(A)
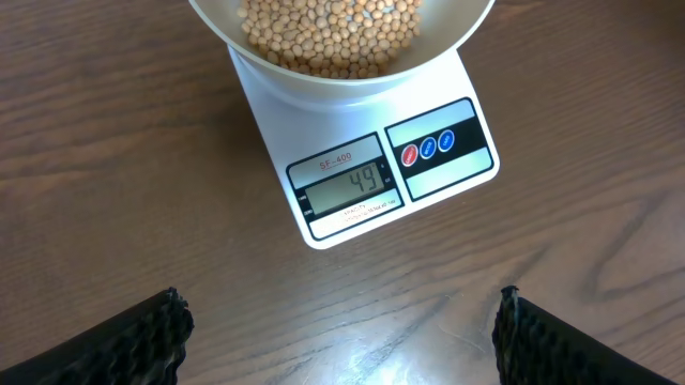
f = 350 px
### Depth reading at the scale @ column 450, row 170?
about 25.1 cm

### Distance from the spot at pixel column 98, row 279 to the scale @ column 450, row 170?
about 26.1 cm

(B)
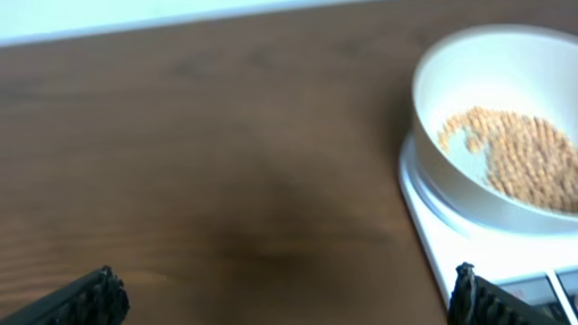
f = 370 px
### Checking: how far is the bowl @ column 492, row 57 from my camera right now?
about 30.6 cm

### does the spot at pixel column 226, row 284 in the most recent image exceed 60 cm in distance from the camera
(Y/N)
N

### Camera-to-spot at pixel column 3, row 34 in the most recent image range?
about 46.8 cm

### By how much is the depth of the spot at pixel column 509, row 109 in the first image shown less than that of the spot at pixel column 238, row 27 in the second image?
21.7 cm

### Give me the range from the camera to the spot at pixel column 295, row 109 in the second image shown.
about 40.1 cm

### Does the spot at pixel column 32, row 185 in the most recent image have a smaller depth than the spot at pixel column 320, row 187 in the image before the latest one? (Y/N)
N

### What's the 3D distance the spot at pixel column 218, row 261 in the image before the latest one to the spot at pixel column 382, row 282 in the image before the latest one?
about 12.0 cm

